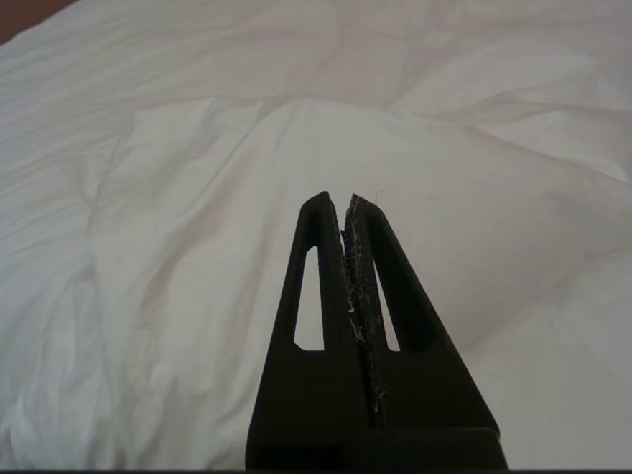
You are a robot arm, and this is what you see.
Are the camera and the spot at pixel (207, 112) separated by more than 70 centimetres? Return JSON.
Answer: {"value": false}
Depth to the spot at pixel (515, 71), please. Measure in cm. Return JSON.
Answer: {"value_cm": 67.9}
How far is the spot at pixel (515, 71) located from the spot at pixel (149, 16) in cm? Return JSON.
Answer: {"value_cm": 99.0}
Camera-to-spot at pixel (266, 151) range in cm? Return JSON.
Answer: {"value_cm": 46.1}
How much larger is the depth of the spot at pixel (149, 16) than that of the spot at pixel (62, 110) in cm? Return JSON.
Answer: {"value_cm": 30.5}
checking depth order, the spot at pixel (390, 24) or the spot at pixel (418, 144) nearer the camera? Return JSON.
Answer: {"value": "spot at pixel (418, 144)"}
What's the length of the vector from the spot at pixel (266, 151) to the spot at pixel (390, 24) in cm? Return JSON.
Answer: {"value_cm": 63.7}
